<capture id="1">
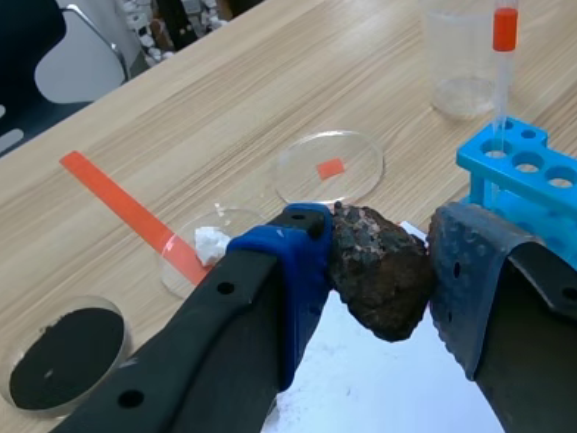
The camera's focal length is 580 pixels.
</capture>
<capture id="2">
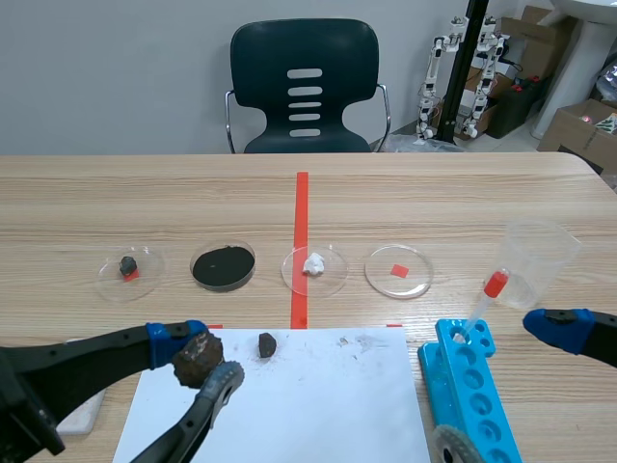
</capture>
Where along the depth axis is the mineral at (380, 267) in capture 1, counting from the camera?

Approx. 5.0 inches

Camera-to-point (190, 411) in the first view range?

Approx. 3.1 inches

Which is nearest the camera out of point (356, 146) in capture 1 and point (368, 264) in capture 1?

Point (368, 264) in capture 1

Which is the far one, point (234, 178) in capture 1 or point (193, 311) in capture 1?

Point (234, 178) in capture 1

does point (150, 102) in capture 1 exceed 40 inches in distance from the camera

No

